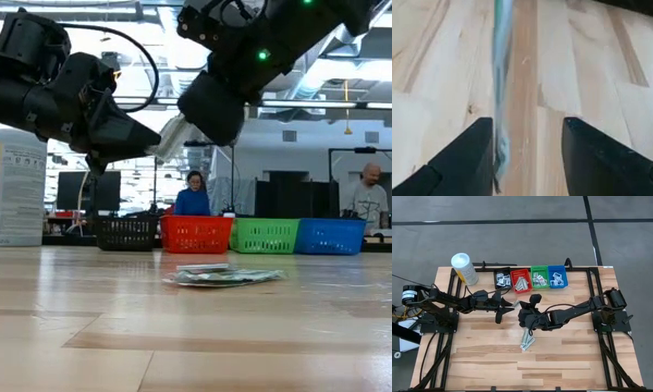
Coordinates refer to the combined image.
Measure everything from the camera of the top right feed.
From the camera's viewpoint, the farther of the spot at pixel (514, 73) and the spot at pixel (465, 146) is the spot at pixel (514, 73).
The spot at pixel (548, 46) lies at roughly 16.9in from the camera.
In the real scene, the spot at pixel (596, 194) and the spot at pixel (465, 146) are separated by 1.2in, point to point.
Comparing the spot at pixel (596, 194) with the spot at pixel (641, 96), the object at greater depth is the spot at pixel (641, 96).
The estimated depth of the spot at pixel (557, 79) from the camera is 15.0in.
